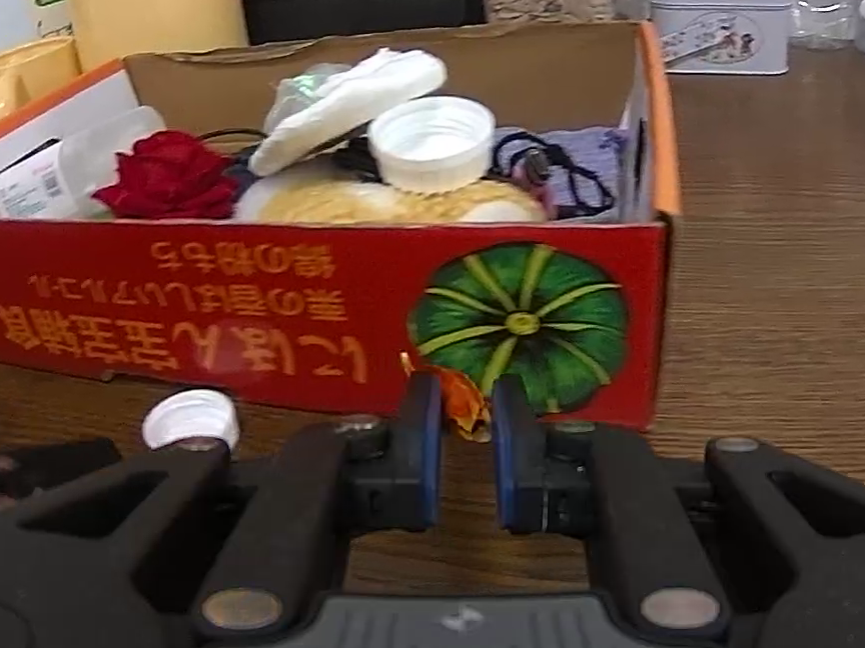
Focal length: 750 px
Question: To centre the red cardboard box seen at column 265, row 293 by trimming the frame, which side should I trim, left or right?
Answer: Right

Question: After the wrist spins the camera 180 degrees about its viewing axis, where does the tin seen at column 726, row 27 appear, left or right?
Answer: Left

